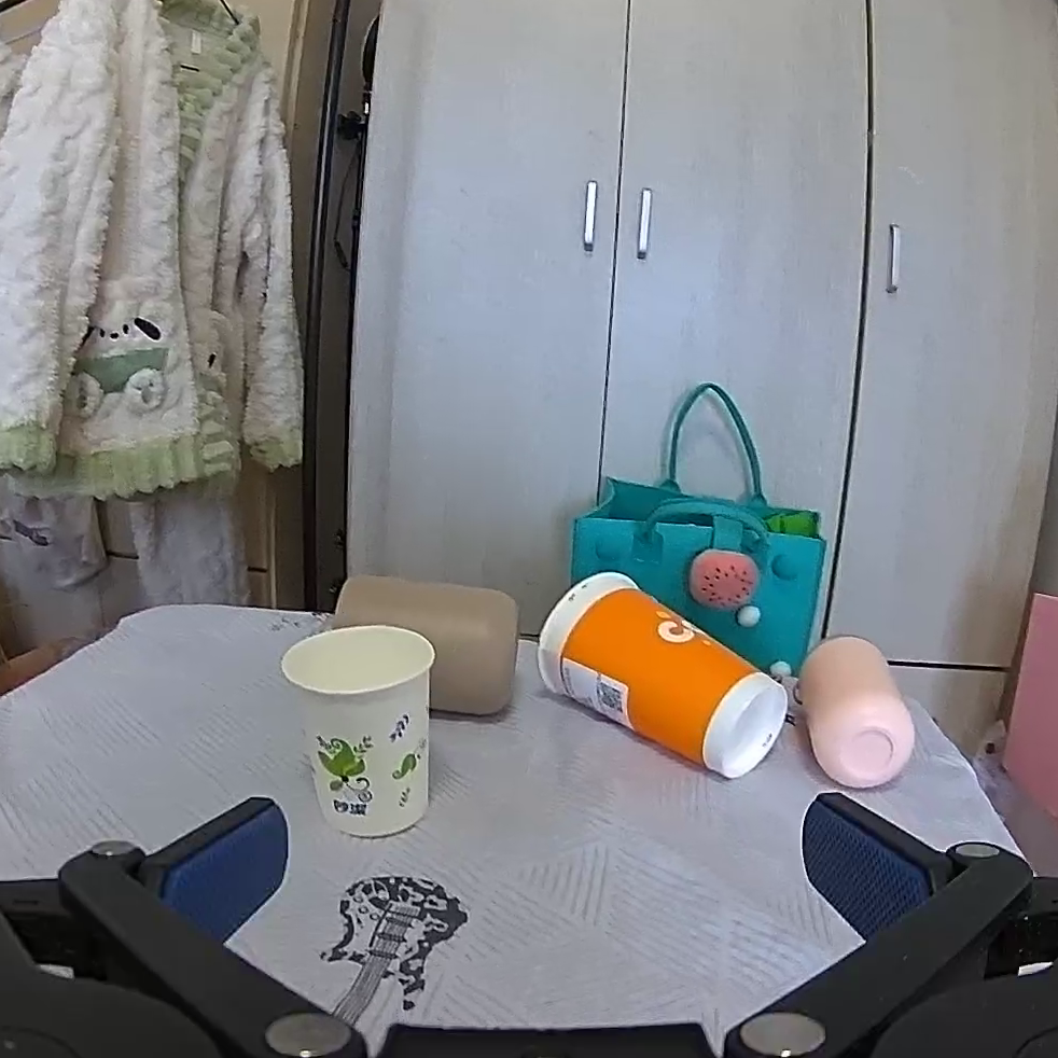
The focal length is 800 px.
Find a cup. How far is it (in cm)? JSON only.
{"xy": [367, 782], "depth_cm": 34.1}
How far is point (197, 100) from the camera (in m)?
0.762
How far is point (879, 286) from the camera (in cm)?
99.9
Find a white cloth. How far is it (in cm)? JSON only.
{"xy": [625, 885], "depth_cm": 33.7}
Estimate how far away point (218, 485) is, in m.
0.945
